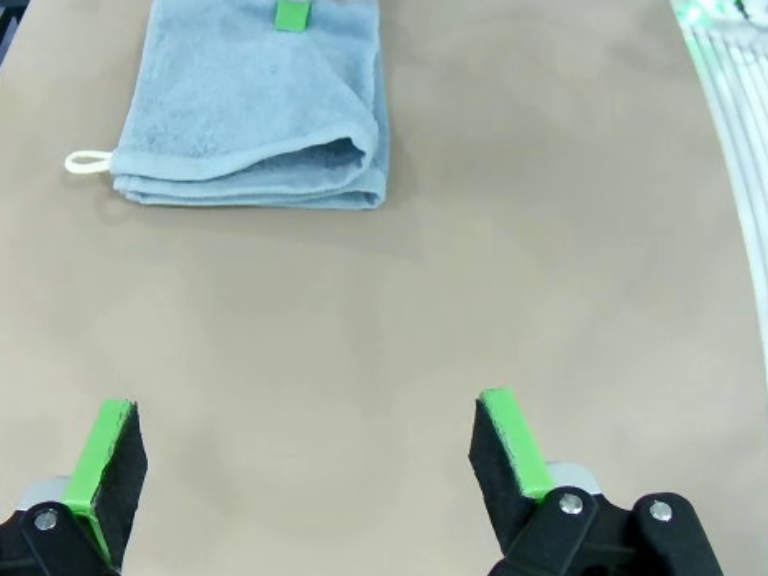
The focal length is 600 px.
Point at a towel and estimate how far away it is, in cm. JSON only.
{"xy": [251, 114], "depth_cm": 38.4}
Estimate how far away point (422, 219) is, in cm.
37.5
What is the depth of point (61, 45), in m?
0.43
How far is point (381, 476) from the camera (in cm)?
31.3
